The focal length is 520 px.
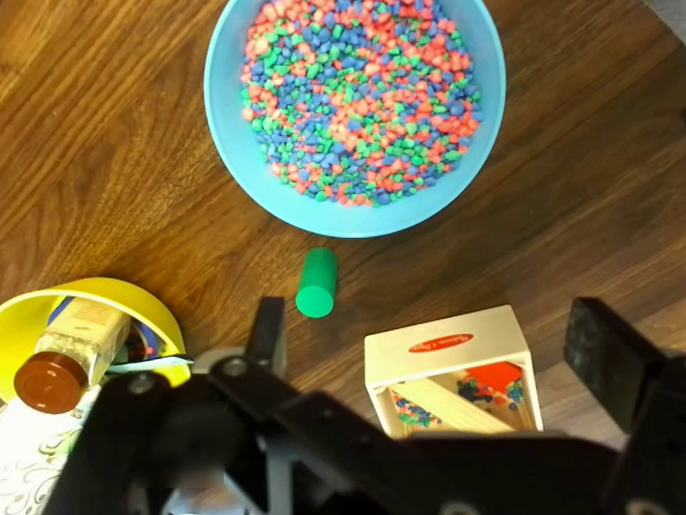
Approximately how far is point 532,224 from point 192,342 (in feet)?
1.04

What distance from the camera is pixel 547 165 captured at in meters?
0.39

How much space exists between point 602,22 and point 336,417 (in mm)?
350

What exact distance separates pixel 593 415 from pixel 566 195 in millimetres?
249

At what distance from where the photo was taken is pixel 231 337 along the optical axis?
1.593ft

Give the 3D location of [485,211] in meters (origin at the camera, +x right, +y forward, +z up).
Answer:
(0.111, 0.413, 0.036)

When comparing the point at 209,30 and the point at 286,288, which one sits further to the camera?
the point at 286,288

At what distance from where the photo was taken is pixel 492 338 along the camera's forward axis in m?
0.43

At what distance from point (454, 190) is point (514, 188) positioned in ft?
0.29

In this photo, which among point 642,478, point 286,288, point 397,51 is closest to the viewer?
point 642,478

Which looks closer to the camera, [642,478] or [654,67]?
[642,478]

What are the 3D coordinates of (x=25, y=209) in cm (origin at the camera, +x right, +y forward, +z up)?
(-26.2, 42.4, 4.0)

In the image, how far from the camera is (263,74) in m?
0.33

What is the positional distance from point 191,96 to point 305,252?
0.491 feet

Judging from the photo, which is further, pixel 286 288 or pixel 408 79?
pixel 286 288

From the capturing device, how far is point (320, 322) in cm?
47.4

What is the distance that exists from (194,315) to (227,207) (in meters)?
0.12

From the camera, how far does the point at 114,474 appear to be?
8.2cm

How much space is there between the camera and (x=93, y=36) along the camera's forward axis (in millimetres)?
354

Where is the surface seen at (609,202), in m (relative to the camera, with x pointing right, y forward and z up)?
(0.202, 0.406, 0.042)

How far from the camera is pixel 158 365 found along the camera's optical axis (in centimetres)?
40.8

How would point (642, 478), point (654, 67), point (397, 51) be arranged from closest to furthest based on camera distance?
point (642, 478)
point (397, 51)
point (654, 67)

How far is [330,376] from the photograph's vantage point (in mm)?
507
